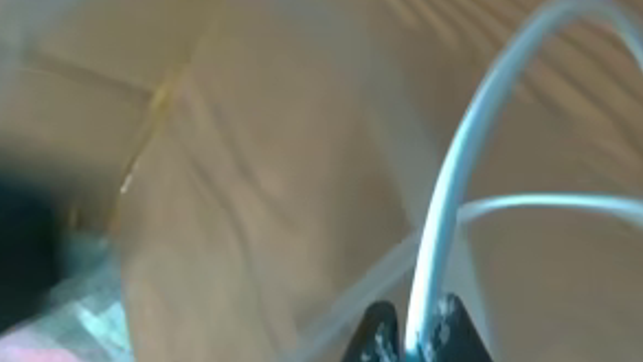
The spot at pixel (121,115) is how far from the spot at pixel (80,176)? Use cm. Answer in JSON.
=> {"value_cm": 10.0}
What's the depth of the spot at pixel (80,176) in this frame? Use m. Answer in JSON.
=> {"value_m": 0.964}
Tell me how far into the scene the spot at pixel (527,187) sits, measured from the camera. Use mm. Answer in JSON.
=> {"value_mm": 364}
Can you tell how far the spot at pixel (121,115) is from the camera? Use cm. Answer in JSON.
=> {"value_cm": 93.8}
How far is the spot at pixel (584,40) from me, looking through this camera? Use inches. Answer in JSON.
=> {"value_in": 13.9}
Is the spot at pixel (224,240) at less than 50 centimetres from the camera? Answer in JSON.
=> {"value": false}
